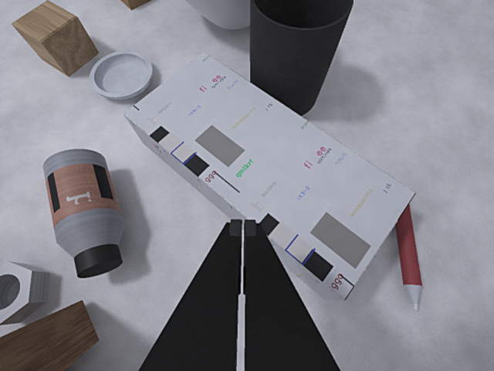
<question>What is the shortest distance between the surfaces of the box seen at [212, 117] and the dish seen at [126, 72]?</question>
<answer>45 mm.</answer>
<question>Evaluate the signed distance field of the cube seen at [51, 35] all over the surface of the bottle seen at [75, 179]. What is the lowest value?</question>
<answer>134 mm.</answer>
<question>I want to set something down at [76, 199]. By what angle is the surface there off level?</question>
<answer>12°.</answer>
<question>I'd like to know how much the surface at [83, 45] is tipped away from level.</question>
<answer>90°.</answer>
